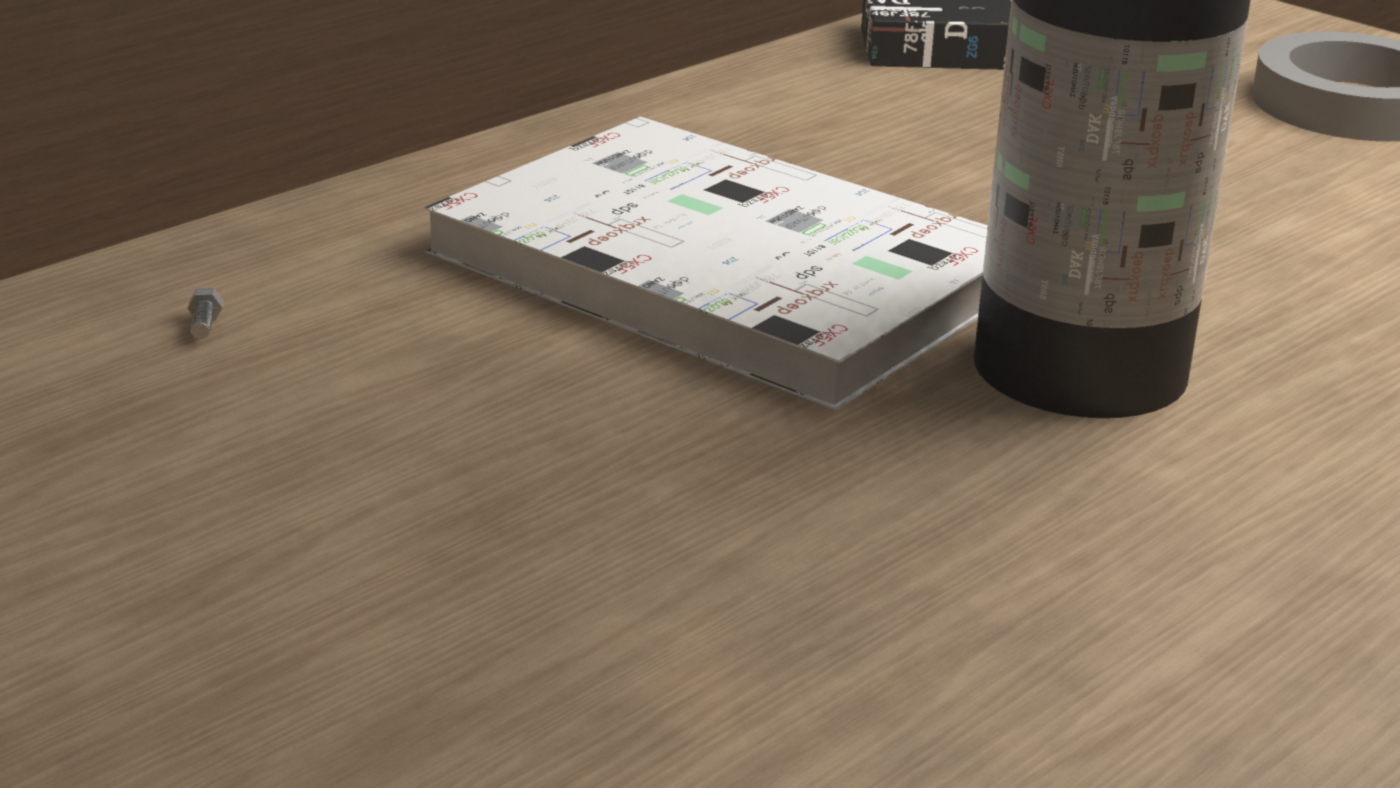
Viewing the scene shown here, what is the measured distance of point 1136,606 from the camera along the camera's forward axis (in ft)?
2.316

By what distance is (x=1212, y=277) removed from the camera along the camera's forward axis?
0.943 m

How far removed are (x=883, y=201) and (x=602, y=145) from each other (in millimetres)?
143

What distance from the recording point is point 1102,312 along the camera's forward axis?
0.800 m

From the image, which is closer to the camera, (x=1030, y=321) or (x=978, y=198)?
(x=1030, y=321)

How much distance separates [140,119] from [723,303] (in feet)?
7.841

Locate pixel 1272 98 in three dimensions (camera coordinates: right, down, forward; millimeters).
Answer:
(310, -160, 1127)

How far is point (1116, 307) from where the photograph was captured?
799mm

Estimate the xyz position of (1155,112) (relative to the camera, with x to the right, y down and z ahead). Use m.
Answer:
(0.167, -0.103, 0.762)

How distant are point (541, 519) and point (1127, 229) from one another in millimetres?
246

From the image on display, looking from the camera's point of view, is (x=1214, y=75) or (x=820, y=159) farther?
(x=820, y=159)

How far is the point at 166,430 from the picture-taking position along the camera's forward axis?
79.0cm

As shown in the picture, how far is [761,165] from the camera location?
985mm

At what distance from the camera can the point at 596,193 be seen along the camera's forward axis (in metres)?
0.948

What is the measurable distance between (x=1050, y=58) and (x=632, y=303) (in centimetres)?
20.8

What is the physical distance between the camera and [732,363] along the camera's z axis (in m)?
0.849

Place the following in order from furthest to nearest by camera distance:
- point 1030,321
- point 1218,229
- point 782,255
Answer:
point 1218,229 → point 782,255 → point 1030,321
